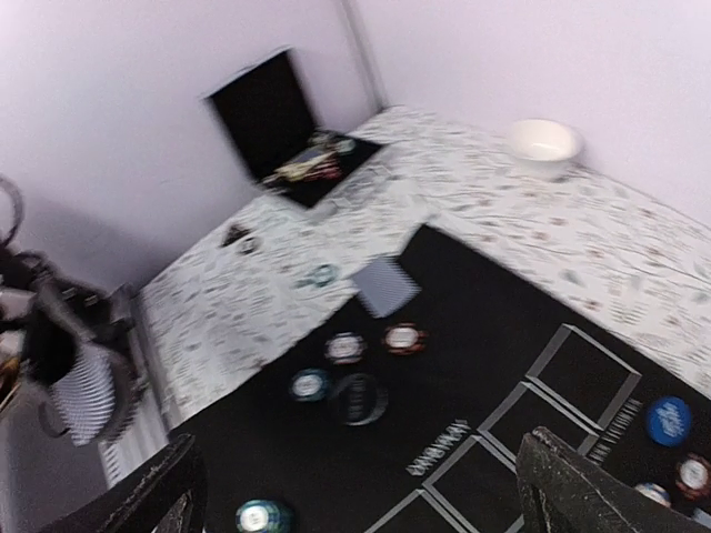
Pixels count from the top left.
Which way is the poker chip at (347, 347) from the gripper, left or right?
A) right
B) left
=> B
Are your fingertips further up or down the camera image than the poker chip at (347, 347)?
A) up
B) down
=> B
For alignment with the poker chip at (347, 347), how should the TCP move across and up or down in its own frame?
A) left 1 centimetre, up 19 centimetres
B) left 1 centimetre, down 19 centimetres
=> B
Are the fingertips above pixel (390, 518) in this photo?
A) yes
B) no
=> A
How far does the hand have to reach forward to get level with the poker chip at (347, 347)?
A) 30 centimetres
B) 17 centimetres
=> A
